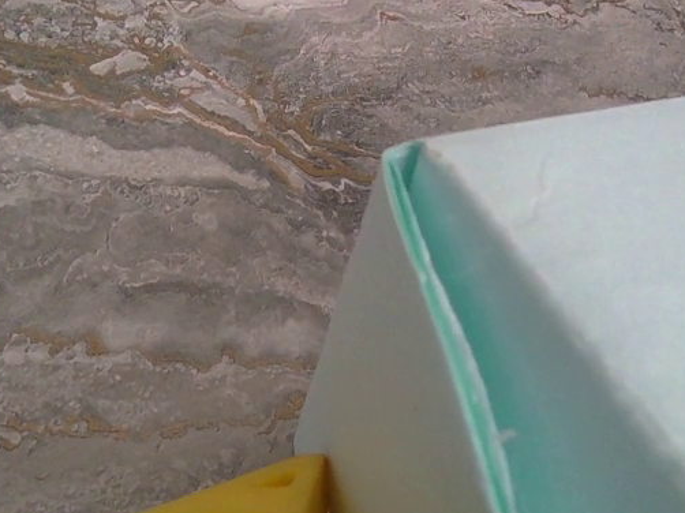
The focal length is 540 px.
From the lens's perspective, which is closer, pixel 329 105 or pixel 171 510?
pixel 171 510

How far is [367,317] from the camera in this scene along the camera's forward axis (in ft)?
0.264

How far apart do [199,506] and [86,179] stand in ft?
0.354

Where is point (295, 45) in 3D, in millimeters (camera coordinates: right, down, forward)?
(-16, -72, 187)

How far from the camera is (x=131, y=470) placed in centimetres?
12.2

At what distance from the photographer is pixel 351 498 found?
0.086 metres

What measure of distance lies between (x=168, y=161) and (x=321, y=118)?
5.0cm

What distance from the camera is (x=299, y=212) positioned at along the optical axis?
0.160 meters

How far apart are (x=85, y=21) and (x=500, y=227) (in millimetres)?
159

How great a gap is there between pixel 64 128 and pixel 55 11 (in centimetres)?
4.3

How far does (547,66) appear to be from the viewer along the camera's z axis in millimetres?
213

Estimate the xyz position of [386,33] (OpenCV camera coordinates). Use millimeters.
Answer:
(17, -82, 199)

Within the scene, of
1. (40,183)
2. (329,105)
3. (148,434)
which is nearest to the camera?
(148,434)

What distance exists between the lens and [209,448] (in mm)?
127

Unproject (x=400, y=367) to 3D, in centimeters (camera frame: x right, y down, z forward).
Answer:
(0.8, 1.5, 7.2)

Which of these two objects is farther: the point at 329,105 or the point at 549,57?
the point at 549,57

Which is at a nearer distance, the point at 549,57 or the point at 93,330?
the point at 93,330

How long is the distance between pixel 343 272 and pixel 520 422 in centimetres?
9.8

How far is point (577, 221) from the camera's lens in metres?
0.070

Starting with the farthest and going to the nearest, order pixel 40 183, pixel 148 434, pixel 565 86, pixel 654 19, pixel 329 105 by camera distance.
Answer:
pixel 654 19
pixel 565 86
pixel 329 105
pixel 40 183
pixel 148 434

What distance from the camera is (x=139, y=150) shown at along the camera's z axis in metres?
0.157

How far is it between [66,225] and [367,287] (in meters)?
0.099

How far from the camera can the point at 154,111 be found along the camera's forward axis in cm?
16.4
